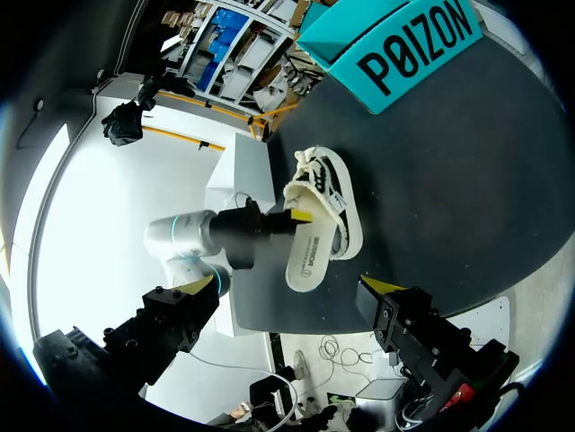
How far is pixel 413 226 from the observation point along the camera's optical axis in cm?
25.1

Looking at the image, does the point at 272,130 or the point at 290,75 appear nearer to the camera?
the point at 290,75

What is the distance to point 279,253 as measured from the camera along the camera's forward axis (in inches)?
20.78

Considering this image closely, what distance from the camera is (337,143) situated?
0.417 metres

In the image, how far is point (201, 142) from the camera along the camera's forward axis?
55.07 inches

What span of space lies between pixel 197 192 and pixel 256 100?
1565 millimetres

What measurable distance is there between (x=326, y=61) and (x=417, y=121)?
0.363 metres

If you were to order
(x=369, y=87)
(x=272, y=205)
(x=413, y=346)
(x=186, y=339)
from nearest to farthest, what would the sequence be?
(x=413, y=346), (x=186, y=339), (x=369, y=87), (x=272, y=205)

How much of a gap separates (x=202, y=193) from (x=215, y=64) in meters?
1.532

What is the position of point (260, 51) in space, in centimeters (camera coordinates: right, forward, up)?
(-30.9, 148.0, 175.0)

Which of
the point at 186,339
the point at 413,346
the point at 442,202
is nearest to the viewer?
the point at 413,346

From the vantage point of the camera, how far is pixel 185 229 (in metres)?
0.343

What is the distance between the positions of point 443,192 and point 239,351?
186.2cm

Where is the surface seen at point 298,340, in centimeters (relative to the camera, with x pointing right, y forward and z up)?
(8.9, 140.7, -112.0)

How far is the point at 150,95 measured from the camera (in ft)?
4.155

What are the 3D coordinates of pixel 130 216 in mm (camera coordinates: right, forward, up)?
(-1376, 1231, -23)

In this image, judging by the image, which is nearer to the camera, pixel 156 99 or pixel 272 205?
pixel 272 205

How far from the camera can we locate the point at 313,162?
0.368m

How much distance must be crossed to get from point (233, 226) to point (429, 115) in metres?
0.411

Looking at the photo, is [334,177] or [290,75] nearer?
[334,177]

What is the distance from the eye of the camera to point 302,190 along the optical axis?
34.9 centimetres

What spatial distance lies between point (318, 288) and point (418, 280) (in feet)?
0.715

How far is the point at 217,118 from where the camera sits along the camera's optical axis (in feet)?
6.661
